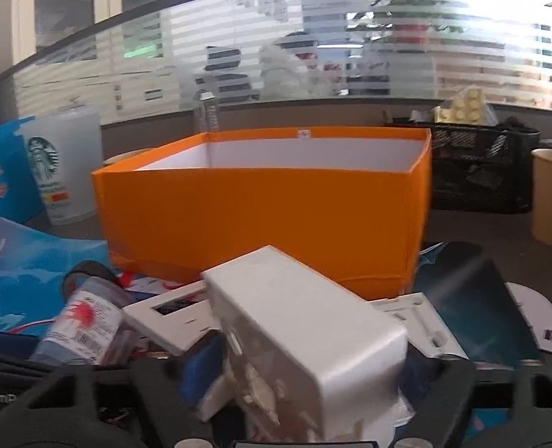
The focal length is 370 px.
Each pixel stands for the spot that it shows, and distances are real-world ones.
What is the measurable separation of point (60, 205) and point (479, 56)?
0.667 m

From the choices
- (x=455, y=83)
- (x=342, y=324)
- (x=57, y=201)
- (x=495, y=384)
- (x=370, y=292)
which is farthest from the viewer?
(x=57, y=201)

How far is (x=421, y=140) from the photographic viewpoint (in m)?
0.365

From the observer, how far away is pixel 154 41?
600 millimetres

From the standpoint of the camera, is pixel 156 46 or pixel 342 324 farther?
pixel 156 46

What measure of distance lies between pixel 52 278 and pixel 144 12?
0.501m

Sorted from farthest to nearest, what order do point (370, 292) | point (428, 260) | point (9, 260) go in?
point (9, 260), point (428, 260), point (370, 292)

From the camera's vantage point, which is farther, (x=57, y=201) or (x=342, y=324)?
(x=57, y=201)

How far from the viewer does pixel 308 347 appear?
0.100 metres

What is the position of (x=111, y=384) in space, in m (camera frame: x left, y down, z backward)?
(0.040, 0.037, -0.078)

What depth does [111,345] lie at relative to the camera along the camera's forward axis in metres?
0.197

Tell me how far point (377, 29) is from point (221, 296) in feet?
1.618

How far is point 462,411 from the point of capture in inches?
2.43

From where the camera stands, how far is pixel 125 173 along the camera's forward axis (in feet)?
0.977

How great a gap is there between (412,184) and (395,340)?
13.4 centimetres

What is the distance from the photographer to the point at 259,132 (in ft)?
1.458

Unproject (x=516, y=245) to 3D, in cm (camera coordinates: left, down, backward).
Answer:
(-24.5, 1.8, -32.5)

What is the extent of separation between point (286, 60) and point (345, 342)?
1.730 ft

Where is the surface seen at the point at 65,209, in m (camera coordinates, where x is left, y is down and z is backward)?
(0.336, -0.028, -0.529)

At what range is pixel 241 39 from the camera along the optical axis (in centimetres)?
55.1

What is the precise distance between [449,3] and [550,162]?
292 mm

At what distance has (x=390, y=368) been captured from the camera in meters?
0.100

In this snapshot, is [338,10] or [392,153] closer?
[392,153]
